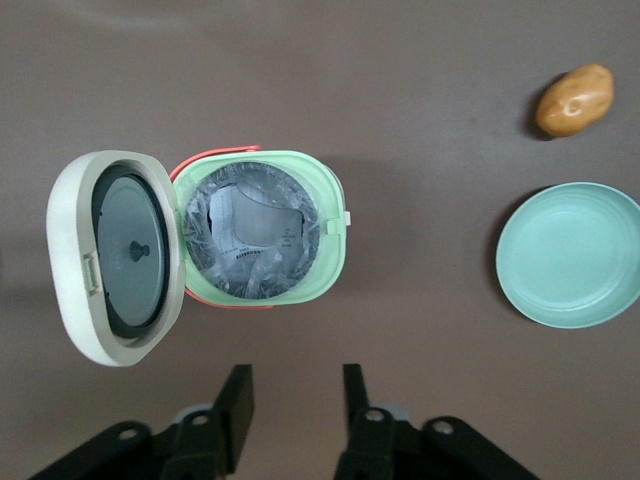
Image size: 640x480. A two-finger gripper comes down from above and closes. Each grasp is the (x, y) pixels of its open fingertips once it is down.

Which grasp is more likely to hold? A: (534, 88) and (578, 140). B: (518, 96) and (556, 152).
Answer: A

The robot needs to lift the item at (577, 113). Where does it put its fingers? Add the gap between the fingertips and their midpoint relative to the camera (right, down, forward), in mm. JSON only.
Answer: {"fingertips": [[551, 74], [587, 133]], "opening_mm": 87, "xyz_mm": [307, -171, 478]}

